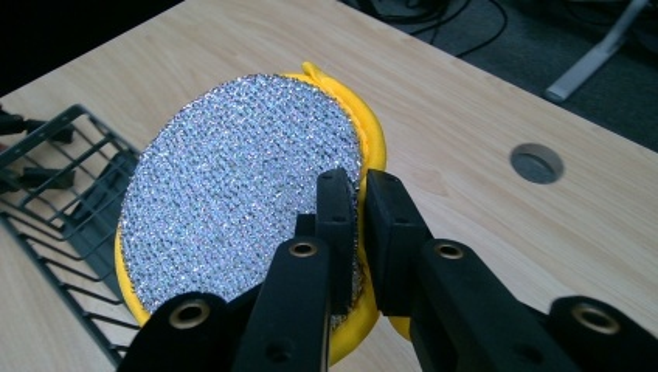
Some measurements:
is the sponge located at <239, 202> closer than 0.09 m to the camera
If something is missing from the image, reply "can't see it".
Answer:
No.
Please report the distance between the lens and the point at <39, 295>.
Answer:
~0.29 m.
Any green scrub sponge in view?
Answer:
No.
